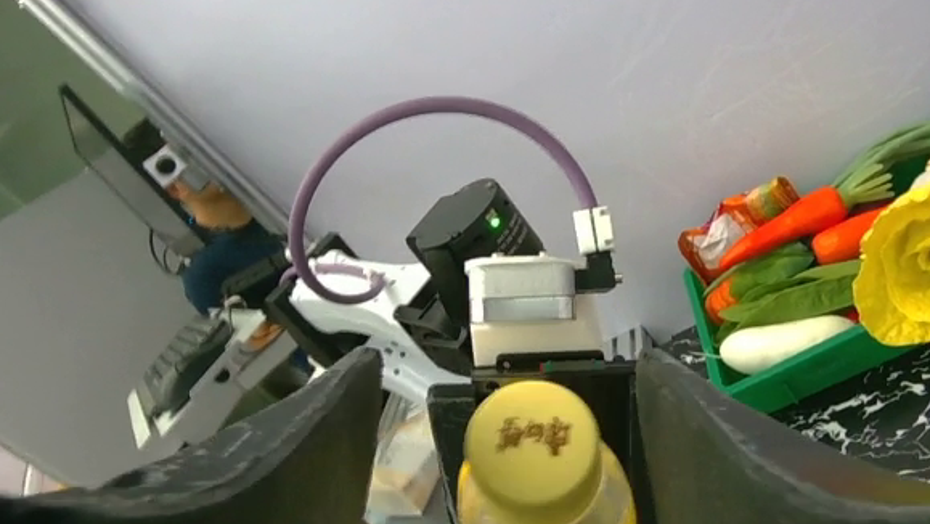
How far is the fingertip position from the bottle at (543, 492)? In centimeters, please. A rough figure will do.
3 centimeters
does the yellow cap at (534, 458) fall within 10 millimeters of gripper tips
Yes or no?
no
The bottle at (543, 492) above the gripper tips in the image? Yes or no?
no
